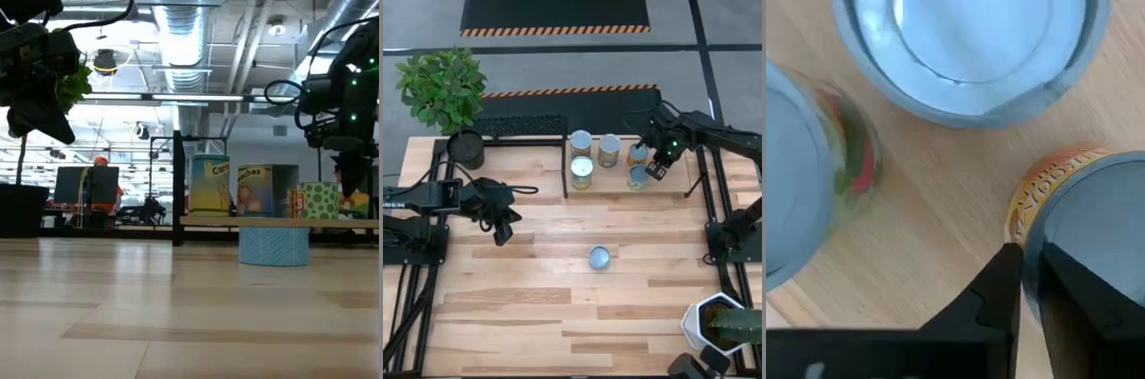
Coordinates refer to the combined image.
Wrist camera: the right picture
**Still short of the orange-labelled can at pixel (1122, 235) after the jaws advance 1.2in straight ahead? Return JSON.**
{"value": false}

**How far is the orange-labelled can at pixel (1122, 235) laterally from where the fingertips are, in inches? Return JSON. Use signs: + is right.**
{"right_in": 1.3}

